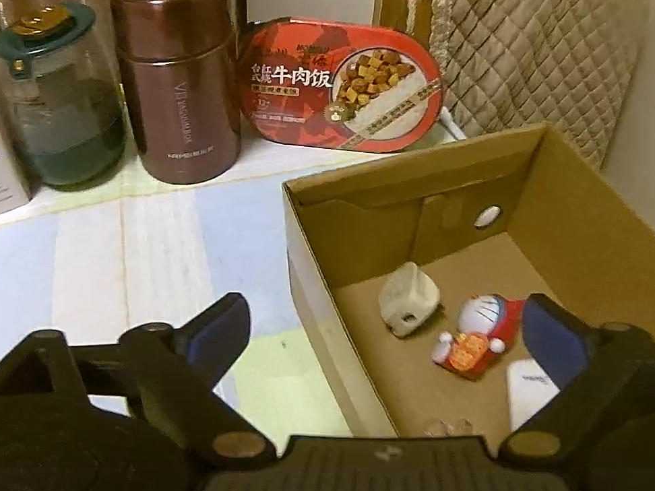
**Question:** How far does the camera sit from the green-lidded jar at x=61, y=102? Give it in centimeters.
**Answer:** ~37.2 cm

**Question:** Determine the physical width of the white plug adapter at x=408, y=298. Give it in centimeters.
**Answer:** ~4.7 cm

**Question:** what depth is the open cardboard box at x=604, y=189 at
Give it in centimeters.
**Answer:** ~33.6 cm

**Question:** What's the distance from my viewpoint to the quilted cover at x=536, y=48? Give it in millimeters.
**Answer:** ~639 mm

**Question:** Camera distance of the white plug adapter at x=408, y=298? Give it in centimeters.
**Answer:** ~34.9 cm

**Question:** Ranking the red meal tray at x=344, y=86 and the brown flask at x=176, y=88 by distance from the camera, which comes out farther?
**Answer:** the red meal tray

